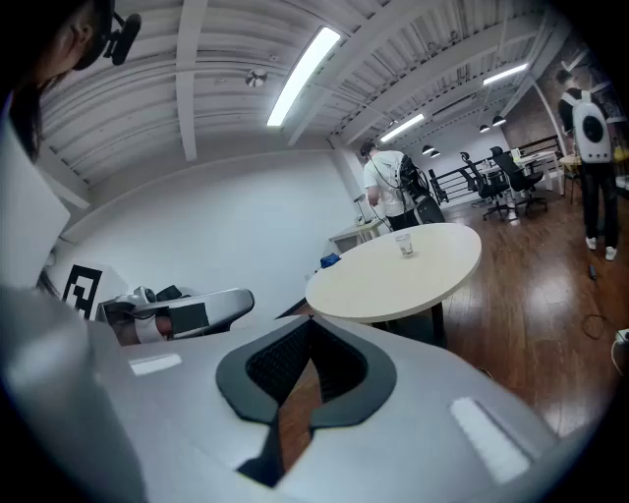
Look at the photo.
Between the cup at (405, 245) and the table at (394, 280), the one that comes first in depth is the table.
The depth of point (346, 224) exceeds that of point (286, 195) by 0.63 m.
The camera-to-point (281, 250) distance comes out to 2.20 m.
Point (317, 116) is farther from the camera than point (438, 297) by 1.90 m.
